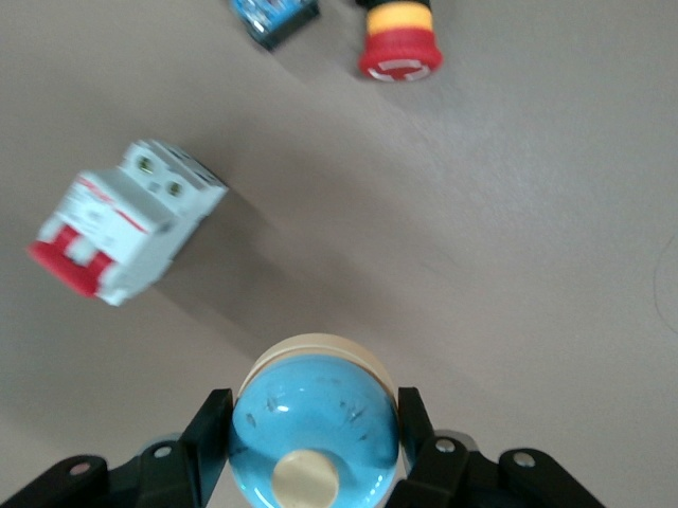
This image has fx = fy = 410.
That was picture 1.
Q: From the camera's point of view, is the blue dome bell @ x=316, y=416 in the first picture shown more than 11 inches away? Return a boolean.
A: False
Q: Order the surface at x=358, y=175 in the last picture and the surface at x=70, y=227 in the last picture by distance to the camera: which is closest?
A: surface at x=70, y=227 in the last picture
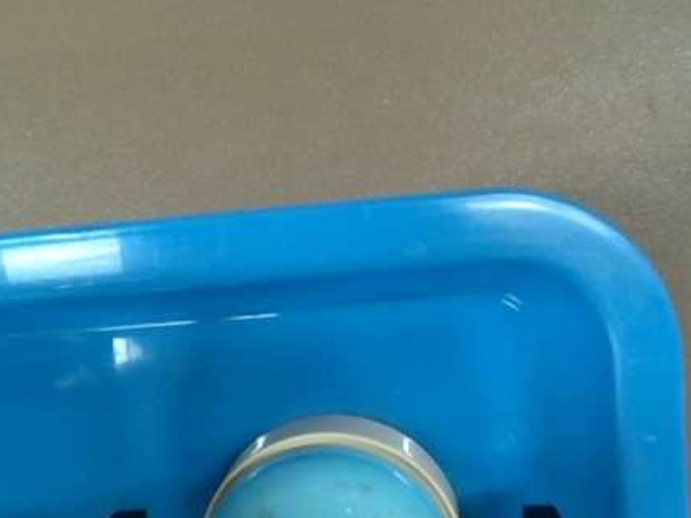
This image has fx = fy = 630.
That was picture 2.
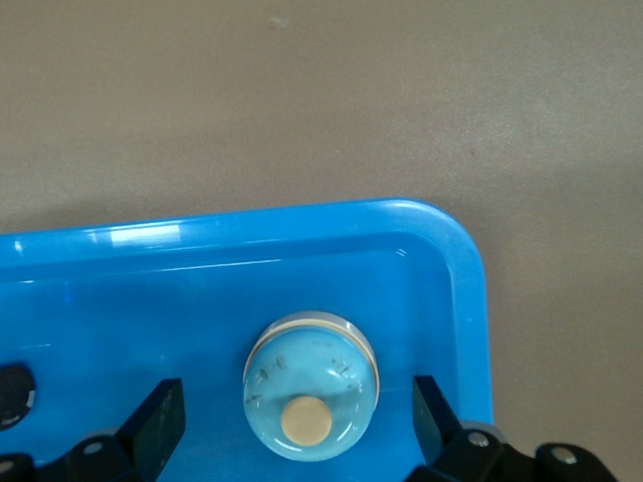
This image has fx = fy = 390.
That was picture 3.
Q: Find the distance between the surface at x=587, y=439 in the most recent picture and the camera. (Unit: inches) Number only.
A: 7.6
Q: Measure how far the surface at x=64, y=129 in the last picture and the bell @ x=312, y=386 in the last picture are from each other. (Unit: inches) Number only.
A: 6.9
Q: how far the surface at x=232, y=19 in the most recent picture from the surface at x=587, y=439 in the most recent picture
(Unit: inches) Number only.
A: 10.7
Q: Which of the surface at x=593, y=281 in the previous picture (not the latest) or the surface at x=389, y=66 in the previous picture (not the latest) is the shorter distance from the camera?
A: surface at x=593, y=281 in the previous picture (not the latest)
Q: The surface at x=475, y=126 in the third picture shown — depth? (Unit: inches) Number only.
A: 7.3
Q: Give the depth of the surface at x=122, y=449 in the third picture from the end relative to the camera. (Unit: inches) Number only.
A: 10.8
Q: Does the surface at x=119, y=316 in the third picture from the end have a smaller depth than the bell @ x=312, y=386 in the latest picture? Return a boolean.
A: False
